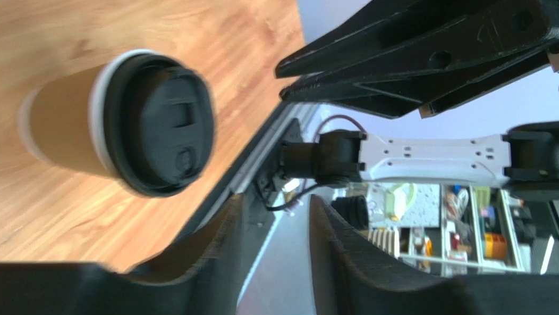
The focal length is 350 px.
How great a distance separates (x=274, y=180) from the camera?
57.1cm

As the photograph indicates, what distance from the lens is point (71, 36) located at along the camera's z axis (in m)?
0.262

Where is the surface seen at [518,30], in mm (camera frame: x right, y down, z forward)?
(96, -51, 137)

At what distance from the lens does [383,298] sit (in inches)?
1.93

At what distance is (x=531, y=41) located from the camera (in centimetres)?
13.4

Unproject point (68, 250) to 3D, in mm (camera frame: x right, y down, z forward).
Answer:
(-162, 72, 262)

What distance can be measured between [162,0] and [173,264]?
1.129 feet

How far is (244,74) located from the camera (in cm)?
50.4

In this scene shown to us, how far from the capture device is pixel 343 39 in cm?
17.4

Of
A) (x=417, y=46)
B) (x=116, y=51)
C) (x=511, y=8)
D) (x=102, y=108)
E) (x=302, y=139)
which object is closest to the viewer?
(x=511, y=8)

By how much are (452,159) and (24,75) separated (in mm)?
479

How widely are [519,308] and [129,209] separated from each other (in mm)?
328

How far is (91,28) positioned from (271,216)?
383mm

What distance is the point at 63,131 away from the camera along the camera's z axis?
0.200m

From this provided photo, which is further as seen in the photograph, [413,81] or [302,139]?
[302,139]

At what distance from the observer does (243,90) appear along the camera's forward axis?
50.2 cm

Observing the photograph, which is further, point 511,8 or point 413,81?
point 413,81

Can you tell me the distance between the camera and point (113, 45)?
29.7 cm

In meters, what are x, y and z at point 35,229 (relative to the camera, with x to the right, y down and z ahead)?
(-0.171, 0.050, 0.240)

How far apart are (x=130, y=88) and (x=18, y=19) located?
114 millimetres

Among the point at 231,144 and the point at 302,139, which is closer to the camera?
the point at 231,144

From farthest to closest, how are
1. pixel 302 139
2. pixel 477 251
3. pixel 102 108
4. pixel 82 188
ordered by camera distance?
pixel 477 251 → pixel 302 139 → pixel 82 188 → pixel 102 108

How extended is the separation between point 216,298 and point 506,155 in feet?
1.572
